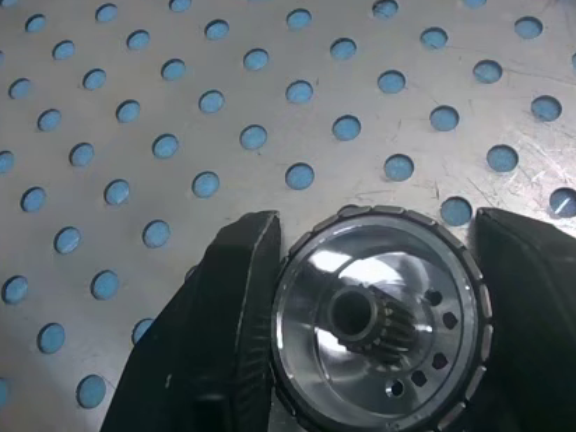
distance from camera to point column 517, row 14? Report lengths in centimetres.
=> Roughly 11.8 centimetres.
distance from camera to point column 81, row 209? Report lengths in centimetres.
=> Roughly 12.7 centimetres.
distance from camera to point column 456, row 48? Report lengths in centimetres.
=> Roughly 11.9 centimetres.
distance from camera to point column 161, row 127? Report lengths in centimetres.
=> Roughly 13.0 centimetres.
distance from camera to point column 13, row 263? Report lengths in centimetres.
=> Roughly 12.7 centimetres.
